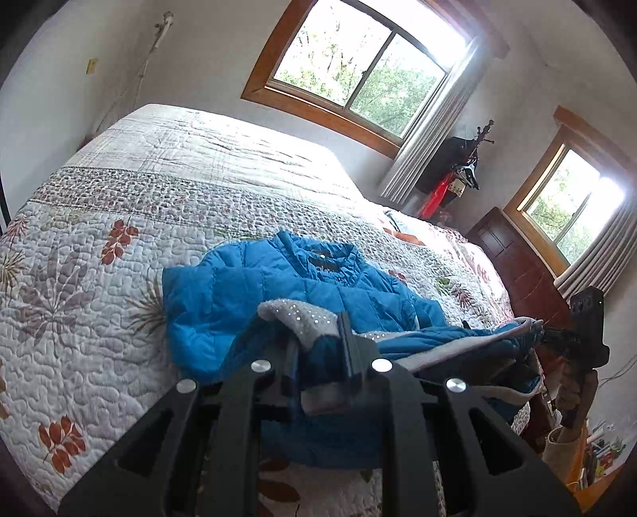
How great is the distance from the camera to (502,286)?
1820 mm

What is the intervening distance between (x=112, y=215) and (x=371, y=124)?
2.055 m

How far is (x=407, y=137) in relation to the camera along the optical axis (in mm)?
1973

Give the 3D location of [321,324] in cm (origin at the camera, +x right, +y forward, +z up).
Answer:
(0.1, 10.0, -2.6)

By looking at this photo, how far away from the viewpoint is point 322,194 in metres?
0.715

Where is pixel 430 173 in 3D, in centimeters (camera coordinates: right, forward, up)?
(109.6, 212.7, 87.4)

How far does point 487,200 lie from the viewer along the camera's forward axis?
7.445ft

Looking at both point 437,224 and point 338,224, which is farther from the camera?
point 437,224

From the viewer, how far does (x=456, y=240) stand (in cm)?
210.5

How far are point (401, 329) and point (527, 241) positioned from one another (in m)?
2.470

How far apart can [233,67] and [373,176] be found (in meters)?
1.521

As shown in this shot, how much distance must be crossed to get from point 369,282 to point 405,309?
9.1 centimetres

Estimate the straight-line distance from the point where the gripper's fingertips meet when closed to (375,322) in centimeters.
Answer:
26.1

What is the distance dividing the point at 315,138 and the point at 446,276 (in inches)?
58.90

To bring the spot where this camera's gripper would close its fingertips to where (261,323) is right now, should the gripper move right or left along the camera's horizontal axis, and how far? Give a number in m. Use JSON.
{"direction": "left", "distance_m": 0.027}

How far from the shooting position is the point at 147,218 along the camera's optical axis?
34.6 cm

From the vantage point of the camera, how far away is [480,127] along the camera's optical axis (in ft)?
5.884

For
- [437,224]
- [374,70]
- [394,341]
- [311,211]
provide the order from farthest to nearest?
[437,224] → [374,70] → [311,211] → [394,341]

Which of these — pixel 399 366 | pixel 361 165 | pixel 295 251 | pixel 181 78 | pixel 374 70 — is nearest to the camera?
pixel 399 366

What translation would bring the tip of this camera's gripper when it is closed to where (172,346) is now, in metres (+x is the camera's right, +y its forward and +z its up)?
(-0.148, 0.078, -0.050)

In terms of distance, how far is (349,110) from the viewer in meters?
1.733

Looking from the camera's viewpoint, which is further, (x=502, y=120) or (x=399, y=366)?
(x=502, y=120)

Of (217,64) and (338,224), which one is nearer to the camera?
(338,224)

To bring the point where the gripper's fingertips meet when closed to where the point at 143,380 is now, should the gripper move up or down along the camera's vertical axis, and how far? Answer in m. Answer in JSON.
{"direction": "down", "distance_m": 0.094}

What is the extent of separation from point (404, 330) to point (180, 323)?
0.345m

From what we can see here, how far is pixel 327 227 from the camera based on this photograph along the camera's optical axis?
57.5 centimetres

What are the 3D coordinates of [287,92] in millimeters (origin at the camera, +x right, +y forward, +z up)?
(-233, 1472, 1245)
